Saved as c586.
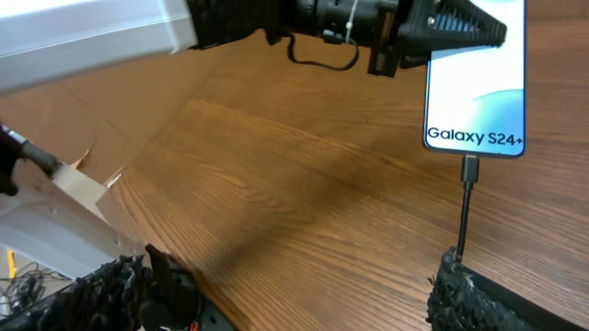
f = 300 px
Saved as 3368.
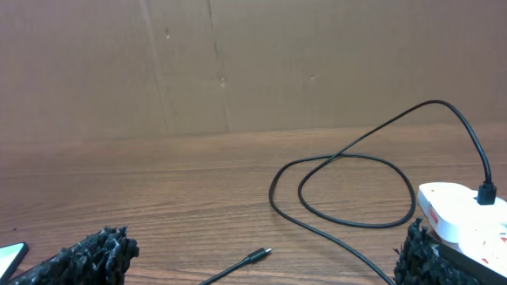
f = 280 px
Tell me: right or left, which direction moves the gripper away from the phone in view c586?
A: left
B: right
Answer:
A
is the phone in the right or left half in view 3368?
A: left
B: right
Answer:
A
